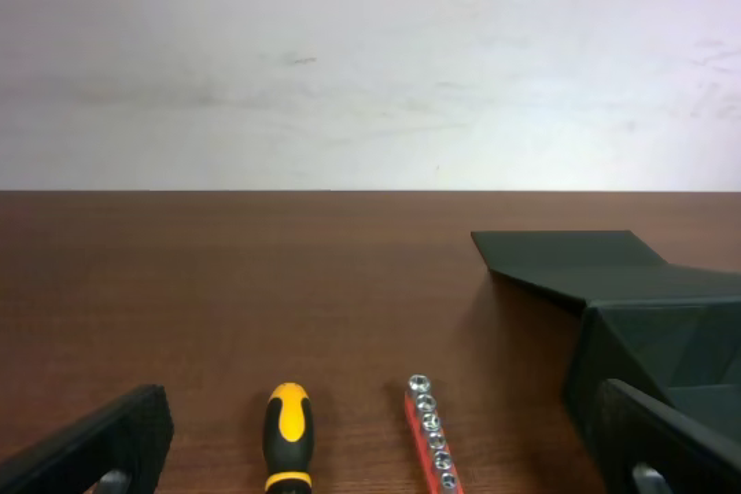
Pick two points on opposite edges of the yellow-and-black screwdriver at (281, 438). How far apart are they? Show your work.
True size ≈ 2.8 cm
Edge pixels: (264, 438), (313, 438)
Apparent size = 313 − 264 = 49 px
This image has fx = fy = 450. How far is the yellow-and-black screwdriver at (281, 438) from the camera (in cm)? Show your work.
Depth = focal length × true size ÷ apparent size = 450 × 2.8 ÷ 49 = 25.7 cm
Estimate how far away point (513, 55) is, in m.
0.564
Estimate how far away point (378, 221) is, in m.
0.561
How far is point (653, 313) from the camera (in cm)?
29.7
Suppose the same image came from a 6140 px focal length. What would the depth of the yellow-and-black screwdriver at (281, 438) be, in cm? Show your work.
Depth = focal length × true size ÷ apparent size = 6140 × 2.8 ÷ 49 = 350.9 cm
